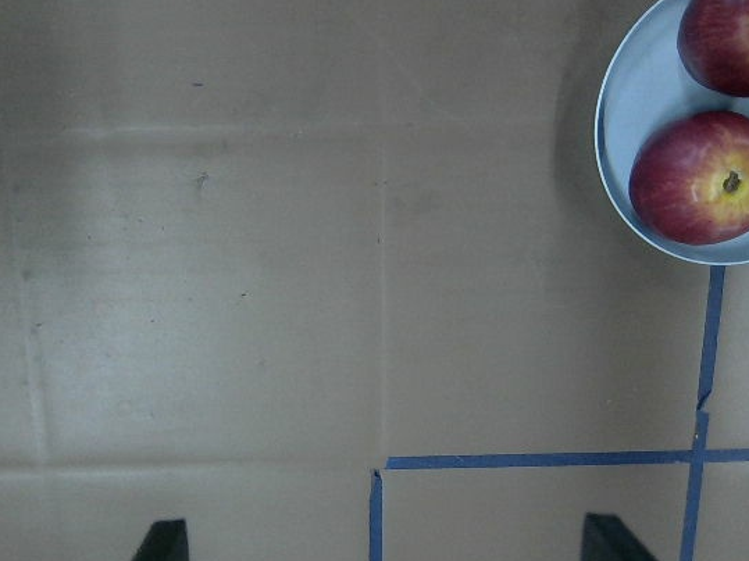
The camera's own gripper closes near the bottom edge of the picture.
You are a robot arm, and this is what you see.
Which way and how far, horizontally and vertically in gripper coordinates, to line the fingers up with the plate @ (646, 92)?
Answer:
The sideways and vertical offset from the gripper's axis to the plate @ (646, 92) is 189 mm to the right and 168 mm up.
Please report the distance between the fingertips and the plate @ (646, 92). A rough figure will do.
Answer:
Around 368 mm, I'd say.
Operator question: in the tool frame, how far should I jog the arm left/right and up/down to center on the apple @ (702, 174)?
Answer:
Shift 196 mm to the right and 110 mm up.
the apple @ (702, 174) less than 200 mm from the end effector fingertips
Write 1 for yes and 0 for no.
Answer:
0
